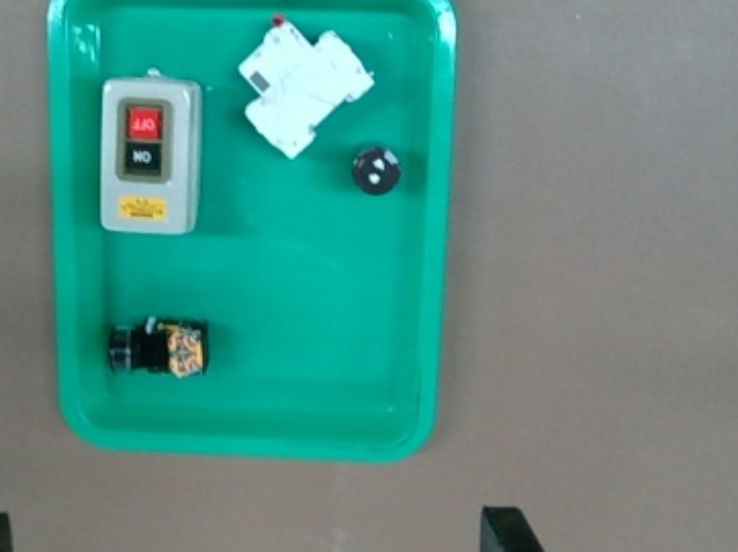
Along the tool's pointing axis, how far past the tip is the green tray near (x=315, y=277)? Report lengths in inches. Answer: About 15.7 inches, forward only.
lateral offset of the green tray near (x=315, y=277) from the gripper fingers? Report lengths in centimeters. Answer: Best guess: 2.0 centimeters to the right.
